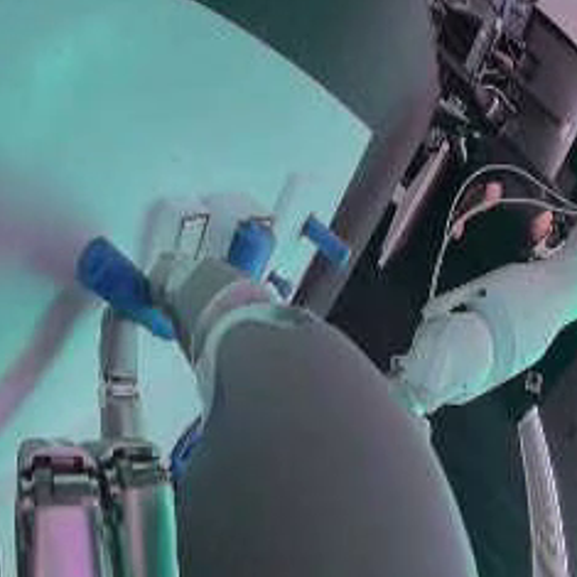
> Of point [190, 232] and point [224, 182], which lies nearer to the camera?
Weighing point [190, 232] against point [224, 182] for camera distance, the nearer is point [190, 232].
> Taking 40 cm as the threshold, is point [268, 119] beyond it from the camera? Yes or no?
no
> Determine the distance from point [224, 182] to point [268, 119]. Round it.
In the real scene, point [224, 182] and point [268, 119] are separated by 4 cm, point to point.
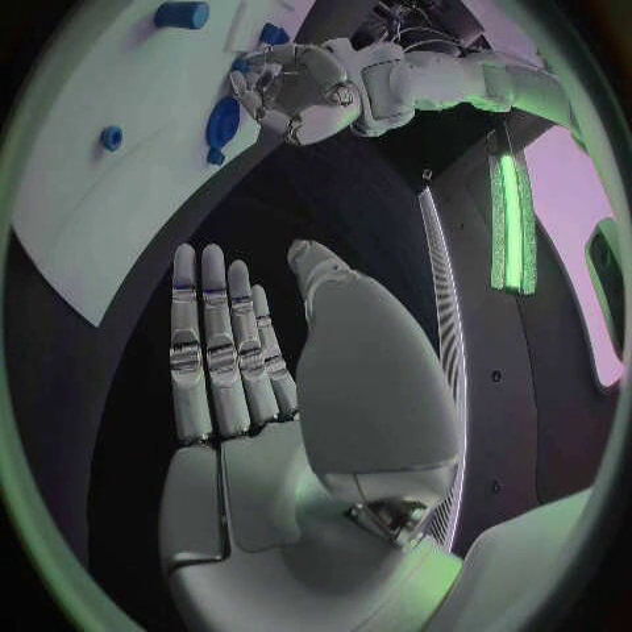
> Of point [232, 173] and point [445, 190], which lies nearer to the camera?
Weighing point [232, 173] against point [445, 190] for camera distance, the nearer is point [232, 173].
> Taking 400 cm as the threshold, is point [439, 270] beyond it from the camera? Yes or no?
no
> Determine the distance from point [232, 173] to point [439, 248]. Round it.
In the real scene, point [232, 173] and point [439, 248] are separated by 263 cm, point to point.
